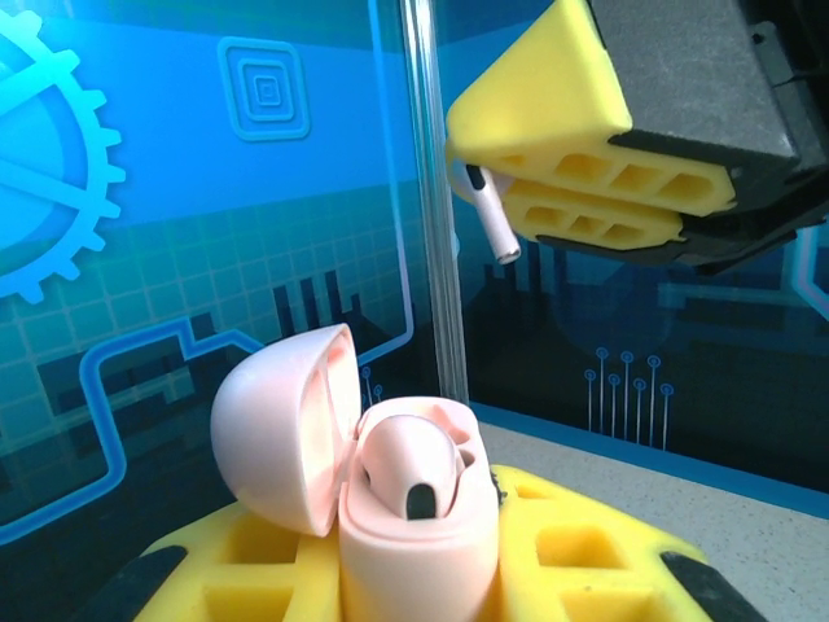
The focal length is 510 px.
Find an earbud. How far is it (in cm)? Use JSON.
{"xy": [412, 463], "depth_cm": 6.0}
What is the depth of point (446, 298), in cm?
88.1
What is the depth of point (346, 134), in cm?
71.4
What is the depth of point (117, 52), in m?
0.491
